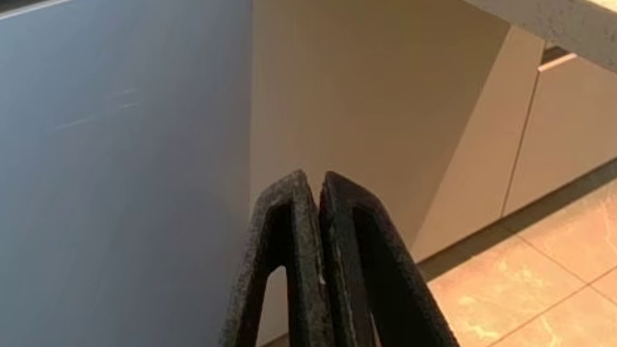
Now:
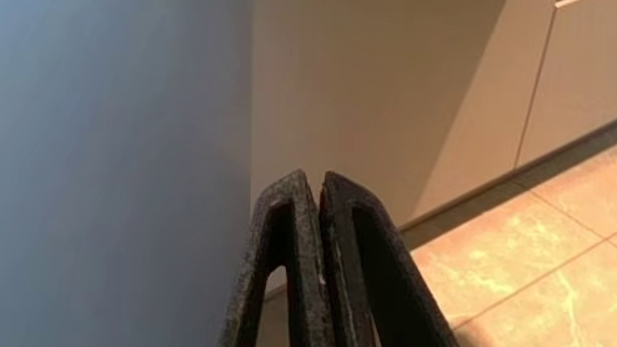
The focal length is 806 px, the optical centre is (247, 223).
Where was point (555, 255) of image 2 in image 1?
[539, 300]
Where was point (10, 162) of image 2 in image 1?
[29, 257]
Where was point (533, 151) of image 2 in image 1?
[520, 200]
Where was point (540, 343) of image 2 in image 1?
out of view
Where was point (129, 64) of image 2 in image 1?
[138, 164]
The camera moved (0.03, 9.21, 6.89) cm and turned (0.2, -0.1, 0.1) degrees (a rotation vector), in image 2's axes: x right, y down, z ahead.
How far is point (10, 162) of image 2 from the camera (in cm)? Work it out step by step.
In image 1: (29, 257)
Lens distortion: small
Without the rotation = (29, 257) rotated by (-0.2, 0.1, -0.1) degrees = (31, 260)
Parallax in y = 260 − 162 = 98 px
Pixels from centre = 260 − 223 = 37 px
Depth = (focal length × move down − pixels from centre × move ahead) ÷ parallax = (806 × 9.21 − 37 × 6.89) ÷ 98 = (7423.26 − 254.93) ÷ 98 = 7168.33 ÷ 98 = 73.1 cm
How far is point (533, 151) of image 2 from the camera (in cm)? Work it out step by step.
In image 1: (520, 200)
Lens distortion: small
Without the rotation = (520, 200) rotated by (-0.2, 0.1, -0.1) degrees = (522, 202)
Parallax in y = 202 − 151 = 51 px
Pixels from centre = 202 − 223 = -21 px
Depth = (focal length × move down − pixels from centre × move ahead) ÷ parallax = (806 × 9.21 − (-21) × 6.89) ÷ 51 = (7423.26 − (-144.69)) ÷ 51 = 7567.95 ÷ 51 = 148.4 cm
